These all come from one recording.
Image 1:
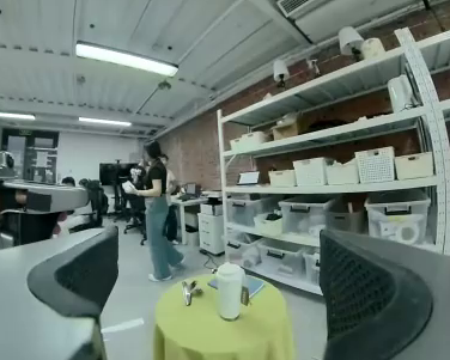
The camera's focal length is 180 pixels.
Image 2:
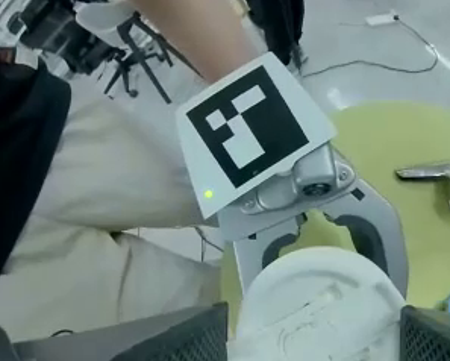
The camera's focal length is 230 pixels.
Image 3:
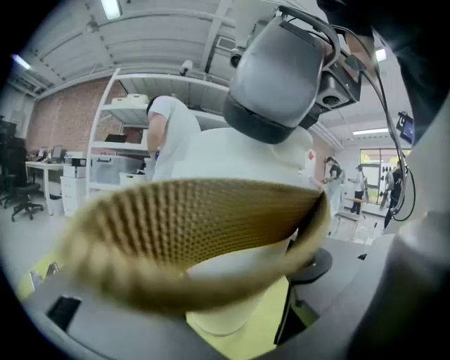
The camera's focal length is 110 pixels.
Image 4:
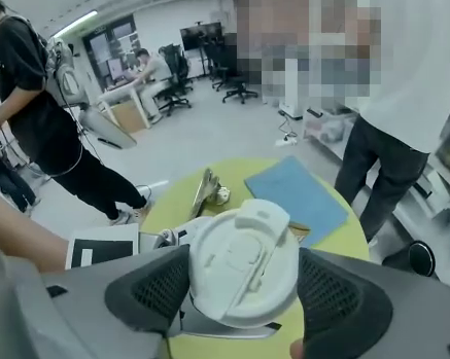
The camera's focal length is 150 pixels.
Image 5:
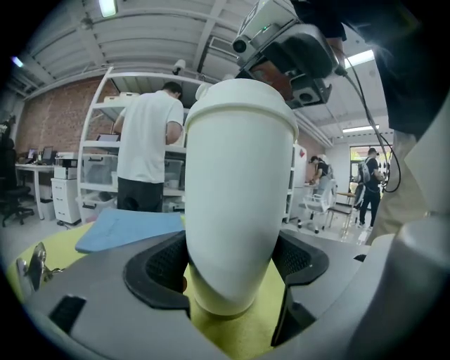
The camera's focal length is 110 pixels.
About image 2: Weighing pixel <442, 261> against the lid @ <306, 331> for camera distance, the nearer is the lid @ <306, 331>.
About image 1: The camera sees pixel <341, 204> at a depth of 1.40 m.
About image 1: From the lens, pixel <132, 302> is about 1.61 m away.
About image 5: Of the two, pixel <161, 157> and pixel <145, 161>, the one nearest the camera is pixel <145, 161>.
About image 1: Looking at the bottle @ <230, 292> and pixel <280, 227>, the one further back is pixel <280, 227>.
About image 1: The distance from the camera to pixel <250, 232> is 1.88 m.
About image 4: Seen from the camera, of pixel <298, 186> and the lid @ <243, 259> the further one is pixel <298, 186>.
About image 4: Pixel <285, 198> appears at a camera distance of 0.33 m.
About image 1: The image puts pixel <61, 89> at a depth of 2.76 m.
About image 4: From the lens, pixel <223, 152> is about 1.68 m away.
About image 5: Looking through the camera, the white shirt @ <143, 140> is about 0.53 m away.
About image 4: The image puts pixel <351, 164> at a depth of 0.57 m.
